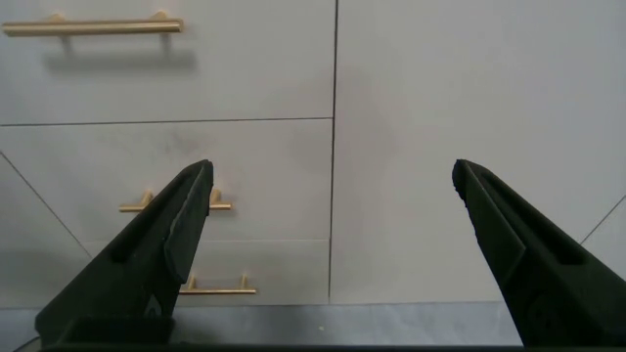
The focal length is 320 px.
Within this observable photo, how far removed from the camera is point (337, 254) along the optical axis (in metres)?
0.550

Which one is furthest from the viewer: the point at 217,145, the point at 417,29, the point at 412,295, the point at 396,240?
the point at 412,295

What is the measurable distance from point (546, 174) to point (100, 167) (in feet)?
1.895

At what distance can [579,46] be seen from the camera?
0.297 m

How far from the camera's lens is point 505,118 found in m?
0.356

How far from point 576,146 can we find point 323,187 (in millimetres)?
318

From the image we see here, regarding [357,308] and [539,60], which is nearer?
[539,60]

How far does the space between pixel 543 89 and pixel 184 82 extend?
369 mm

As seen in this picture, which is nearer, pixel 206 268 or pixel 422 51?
pixel 422 51

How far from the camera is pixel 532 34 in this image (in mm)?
288

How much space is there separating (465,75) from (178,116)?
300mm

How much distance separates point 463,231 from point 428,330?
312 mm

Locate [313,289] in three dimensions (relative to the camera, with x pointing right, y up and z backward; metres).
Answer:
(0.007, -0.232, -0.651)

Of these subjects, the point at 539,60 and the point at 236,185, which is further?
the point at 236,185

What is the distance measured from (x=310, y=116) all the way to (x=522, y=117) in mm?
238

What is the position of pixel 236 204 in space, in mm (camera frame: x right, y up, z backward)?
(-103, -41, -449)

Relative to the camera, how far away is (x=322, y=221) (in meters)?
0.482

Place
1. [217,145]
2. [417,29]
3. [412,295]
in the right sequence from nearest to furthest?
1. [417,29]
2. [217,145]
3. [412,295]

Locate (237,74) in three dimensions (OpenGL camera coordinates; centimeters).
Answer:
(-7.1, 9.9, -31.3)

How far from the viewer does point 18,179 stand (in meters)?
0.406

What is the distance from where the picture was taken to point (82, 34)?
260 mm

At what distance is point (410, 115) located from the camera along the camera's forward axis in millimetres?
351

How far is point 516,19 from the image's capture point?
0.278 metres
